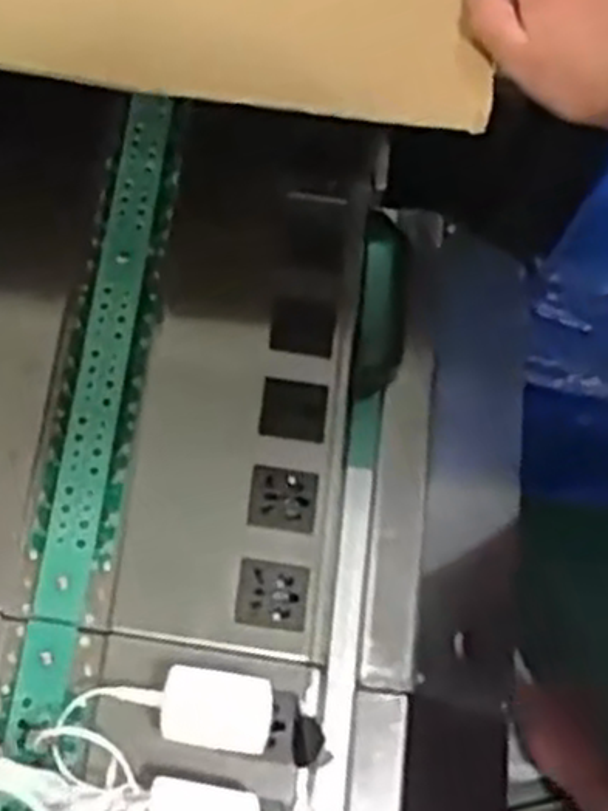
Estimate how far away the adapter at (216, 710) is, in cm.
62.9
